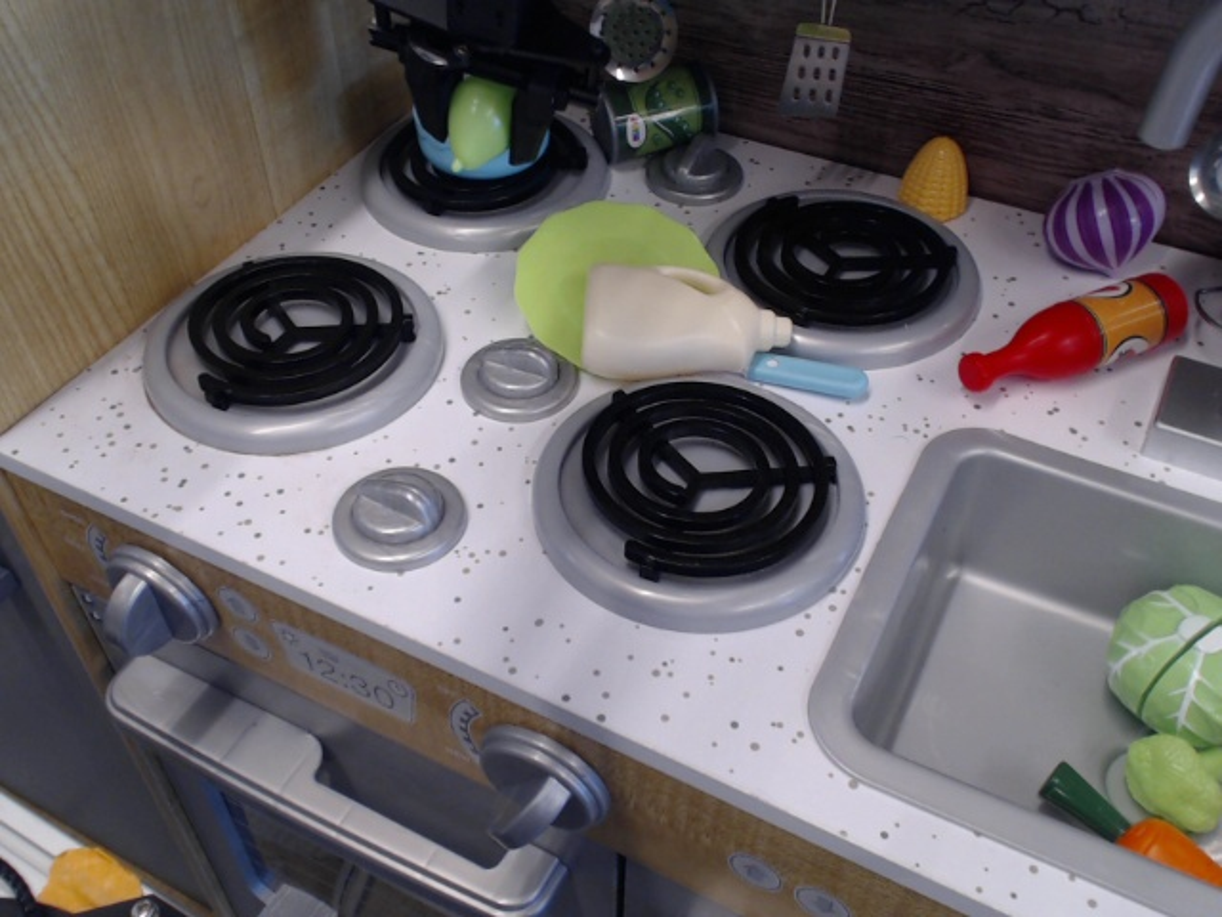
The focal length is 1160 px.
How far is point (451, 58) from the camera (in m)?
0.491
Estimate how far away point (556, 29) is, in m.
0.475
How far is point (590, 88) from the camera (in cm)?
48.7
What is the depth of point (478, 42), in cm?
46.8
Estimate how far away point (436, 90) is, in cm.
50.2
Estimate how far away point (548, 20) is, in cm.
47.7
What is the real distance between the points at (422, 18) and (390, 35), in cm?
2.5
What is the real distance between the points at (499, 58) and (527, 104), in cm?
2.3
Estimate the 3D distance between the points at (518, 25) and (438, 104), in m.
0.064
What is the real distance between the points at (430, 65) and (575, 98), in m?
0.062
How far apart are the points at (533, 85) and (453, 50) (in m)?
0.039
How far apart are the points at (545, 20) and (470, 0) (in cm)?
3.7
